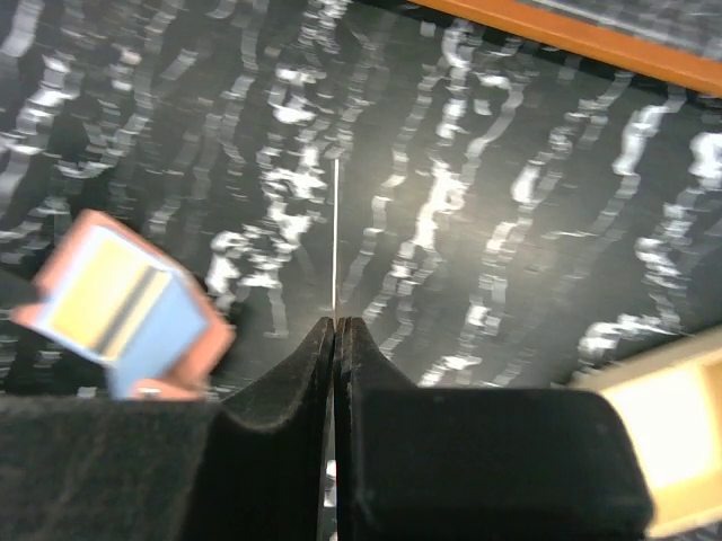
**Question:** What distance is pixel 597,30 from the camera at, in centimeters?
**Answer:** 28.6 cm

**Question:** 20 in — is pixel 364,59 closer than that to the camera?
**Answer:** yes

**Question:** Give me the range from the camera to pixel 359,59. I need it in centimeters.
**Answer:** 32.5 cm

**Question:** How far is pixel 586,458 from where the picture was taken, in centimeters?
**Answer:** 3.2 cm

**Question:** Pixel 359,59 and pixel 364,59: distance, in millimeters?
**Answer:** 4 mm

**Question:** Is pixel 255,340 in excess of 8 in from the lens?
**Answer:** yes

